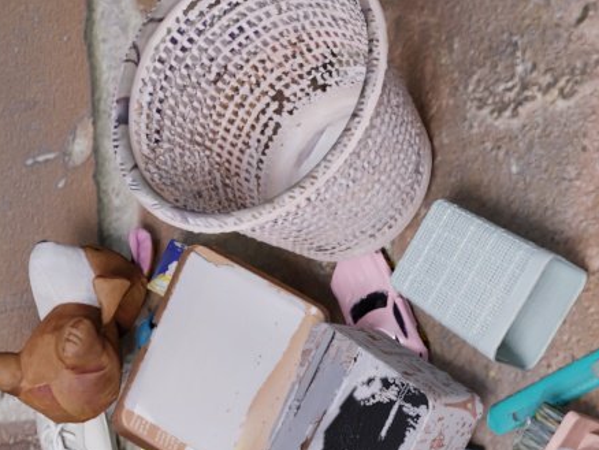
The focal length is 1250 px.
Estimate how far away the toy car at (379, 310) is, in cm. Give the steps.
Endpoints: (372, 251), (426, 359)
Physical size ≈ 9.9 cm
Apparent size = √((426 − 372)² + (359 − 251)²) = 121 px
Depth = focal length × physical size / apparent size = 1250 × 9.9 / 121 = 102.3 cm
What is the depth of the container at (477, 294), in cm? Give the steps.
Endpoints: (409, 242), (559, 328)
Physical size ≈ 13.2 cm
Apparent size = √((559 − 409)² + (328 − 242)²) = 173 px
Depth = focal length × physical size / apparent size = 1250 × 13.2 / 173 = 95.4 cm
